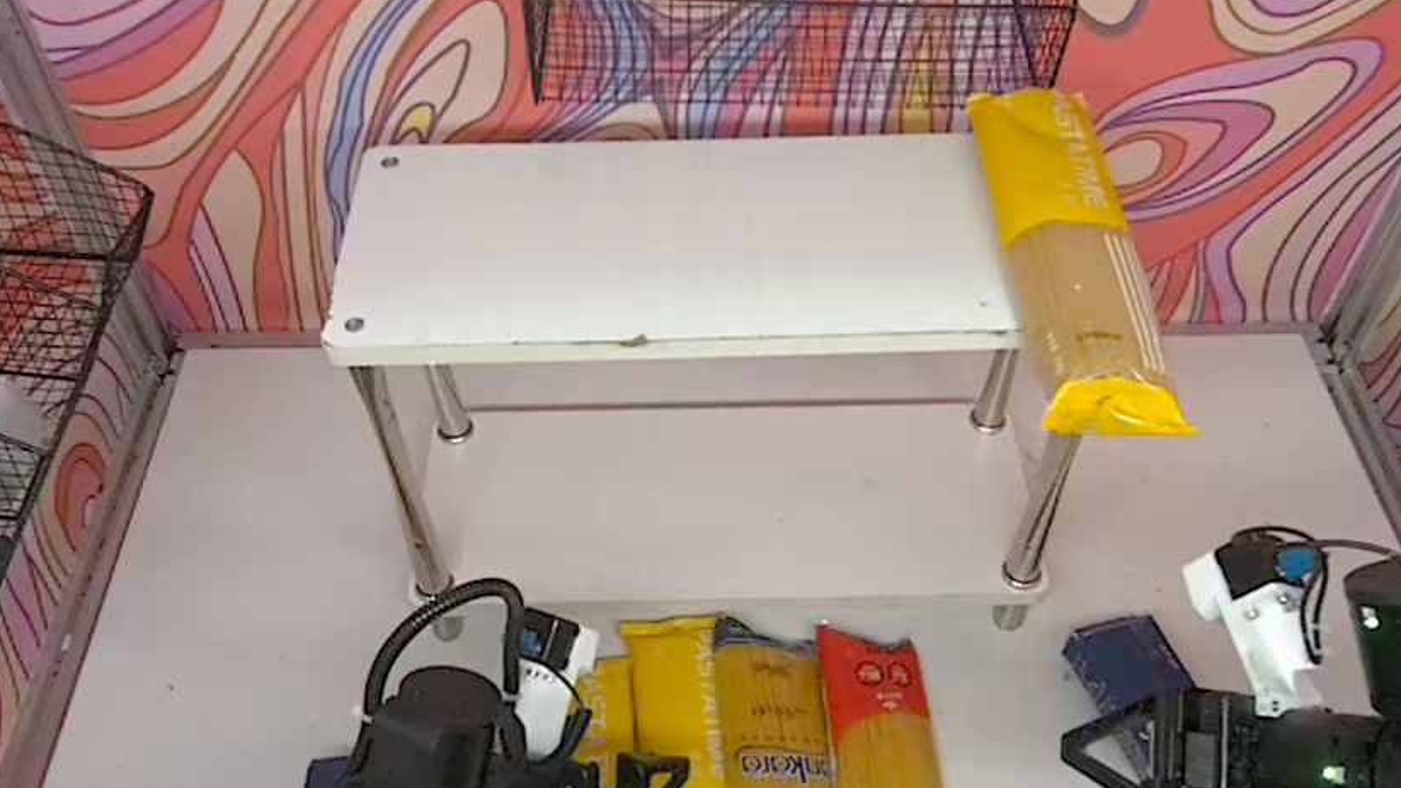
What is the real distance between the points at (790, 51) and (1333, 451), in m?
0.63
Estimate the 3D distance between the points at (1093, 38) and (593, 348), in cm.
56.9
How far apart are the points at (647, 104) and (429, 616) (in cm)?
60.5
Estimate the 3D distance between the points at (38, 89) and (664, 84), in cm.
51.5
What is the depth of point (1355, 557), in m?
1.08
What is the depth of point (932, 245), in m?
0.81
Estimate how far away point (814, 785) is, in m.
0.91
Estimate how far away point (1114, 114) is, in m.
1.11
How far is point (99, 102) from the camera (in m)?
1.07
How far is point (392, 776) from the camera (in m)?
0.65
